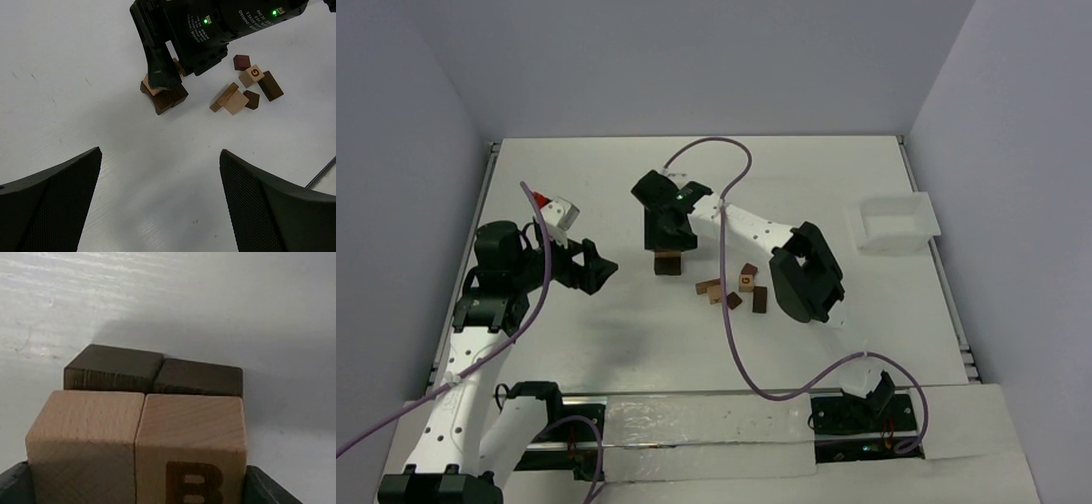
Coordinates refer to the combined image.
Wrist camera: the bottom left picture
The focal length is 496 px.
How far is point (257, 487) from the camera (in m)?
0.124
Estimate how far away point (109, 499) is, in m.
0.143
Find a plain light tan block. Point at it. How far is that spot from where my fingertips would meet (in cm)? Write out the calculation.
Where the fingertips would meet: at (138, 477), depth: about 14.9 cm
Plain light tan block: at (86, 457), depth: about 13.8 cm
Ahead = object depth - fingertip depth = 13.8 - 14.9 = -1.1 cm
Right of the fingertips: about -1.4 cm
Down from the fingertips: about -0.7 cm
Straight-line distance = sqrt(ahead^2 + right^2 + down^2) = sqrt((-1.1)^2 + (-1.4)^2 + (-0.7)^2) = 1.9 cm
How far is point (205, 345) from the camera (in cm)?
18.1
